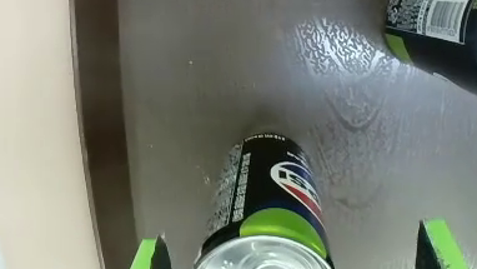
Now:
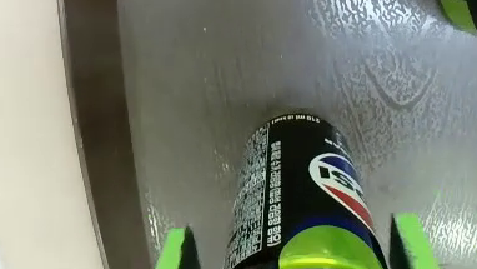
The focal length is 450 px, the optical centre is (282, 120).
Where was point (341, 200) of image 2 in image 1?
[294, 194]
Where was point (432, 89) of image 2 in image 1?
[383, 114]
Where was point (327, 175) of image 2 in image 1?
[285, 176]
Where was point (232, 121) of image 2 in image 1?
[213, 141]
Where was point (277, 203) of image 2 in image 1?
[243, 194]
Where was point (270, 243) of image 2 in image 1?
[234, 219]
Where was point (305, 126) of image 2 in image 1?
[271, 142]
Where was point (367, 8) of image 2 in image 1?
[325, 45]
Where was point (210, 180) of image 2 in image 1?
[194, 192]
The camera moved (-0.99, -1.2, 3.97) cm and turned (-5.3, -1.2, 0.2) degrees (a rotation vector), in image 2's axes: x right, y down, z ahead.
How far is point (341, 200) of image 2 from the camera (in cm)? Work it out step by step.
Match in image 1: (294, 194)
Lens distortion: small
Without the rotation = (294, 194) rotated by (5.3, 1.2, -0.2) degrees = (303, 152)
Disparity in y = 152 - 200 = -48 px
Pixels from centre = 152 - 120 = 32 px
Depth = (focal length × move down - pixels from centre × move ahead) / disparity = (450 × (-1.2) - 32 × 3.97) / (-48) = (-540 - 127.04) / (-48) = -667.04 / (-48) = 13.9 cm
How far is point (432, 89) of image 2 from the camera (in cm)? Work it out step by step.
Match in image 1: (383, 114)
Lens distortion: too large to triangulate
Depth by eye ≈ 21.5 cm
